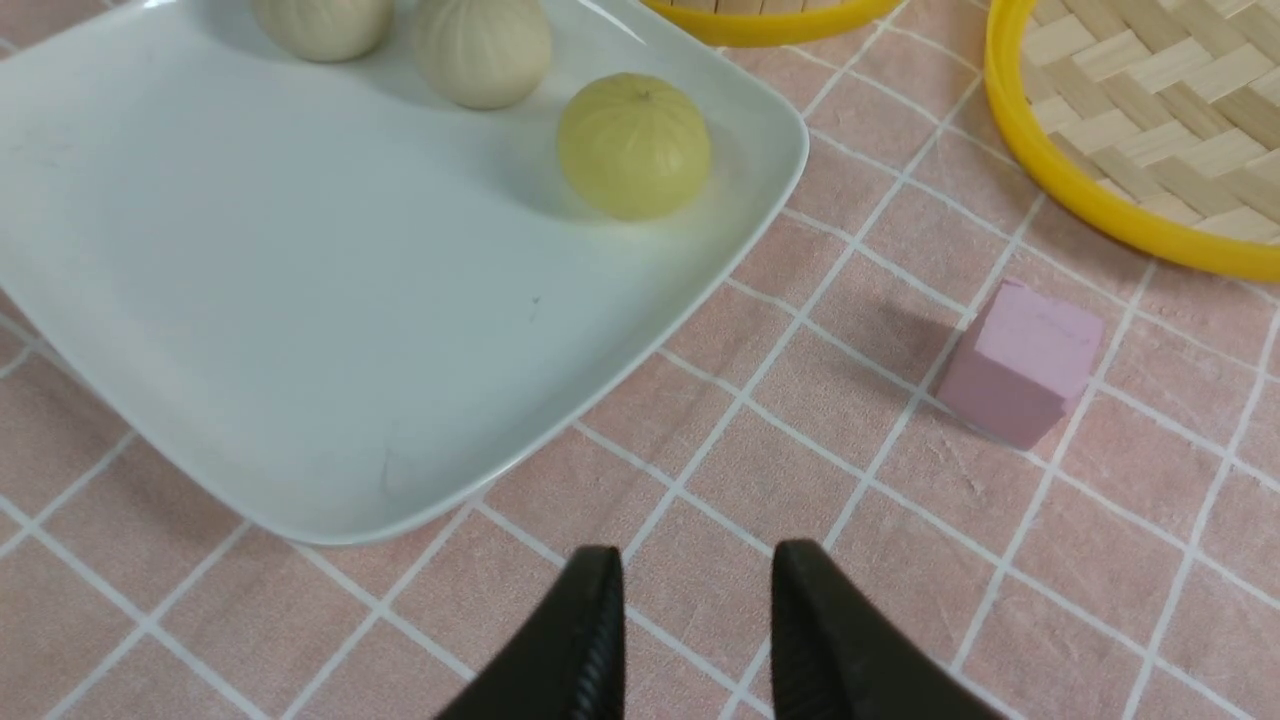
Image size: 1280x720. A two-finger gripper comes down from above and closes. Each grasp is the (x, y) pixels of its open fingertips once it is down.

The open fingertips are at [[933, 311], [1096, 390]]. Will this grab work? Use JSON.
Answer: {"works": true}

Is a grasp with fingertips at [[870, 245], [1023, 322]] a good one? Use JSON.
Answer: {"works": false, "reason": "finger_hits_object"}

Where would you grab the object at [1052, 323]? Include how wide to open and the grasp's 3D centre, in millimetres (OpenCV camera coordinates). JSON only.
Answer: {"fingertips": [[922, 335], [1085, 416]], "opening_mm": 58, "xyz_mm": [114, 0, 304]}

